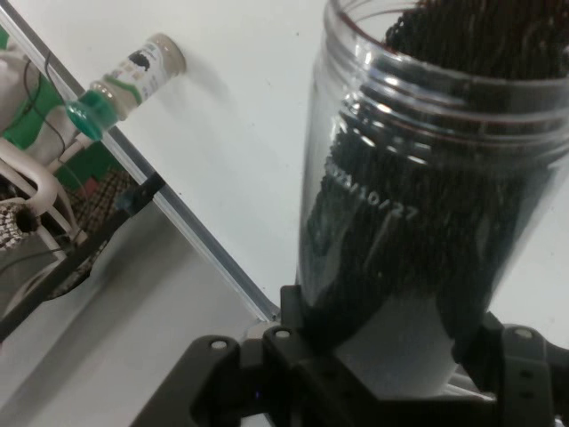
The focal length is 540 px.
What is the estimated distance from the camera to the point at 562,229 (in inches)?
13.23

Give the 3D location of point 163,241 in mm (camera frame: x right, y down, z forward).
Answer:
(-449, 104, 1991)

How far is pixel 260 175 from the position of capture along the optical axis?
538mm

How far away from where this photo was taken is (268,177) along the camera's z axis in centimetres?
53.0

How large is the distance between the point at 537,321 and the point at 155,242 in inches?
68.52

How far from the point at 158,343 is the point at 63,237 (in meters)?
0.51

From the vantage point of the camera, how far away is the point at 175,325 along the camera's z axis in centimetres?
147.5

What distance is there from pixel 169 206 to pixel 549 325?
2.224 feet

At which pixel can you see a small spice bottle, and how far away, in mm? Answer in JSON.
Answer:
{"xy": [124, 84], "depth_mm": 433}

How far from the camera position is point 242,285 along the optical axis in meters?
1.03

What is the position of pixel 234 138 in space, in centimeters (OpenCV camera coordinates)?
(-4.8, -7.2, 51.5)

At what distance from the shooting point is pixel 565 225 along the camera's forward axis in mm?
332

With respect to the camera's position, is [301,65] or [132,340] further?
[132,340]

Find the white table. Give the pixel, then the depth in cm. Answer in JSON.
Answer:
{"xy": [258, 116], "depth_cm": 45.9}

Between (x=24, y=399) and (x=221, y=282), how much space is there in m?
0.72

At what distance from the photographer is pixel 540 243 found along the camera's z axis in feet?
1.18

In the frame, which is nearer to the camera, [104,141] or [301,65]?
[301,65]

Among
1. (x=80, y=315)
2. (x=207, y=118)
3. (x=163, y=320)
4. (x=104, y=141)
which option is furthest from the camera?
(x=80, y=315)

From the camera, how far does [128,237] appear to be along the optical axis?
222.2 centimetres

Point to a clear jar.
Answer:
[427, 232]
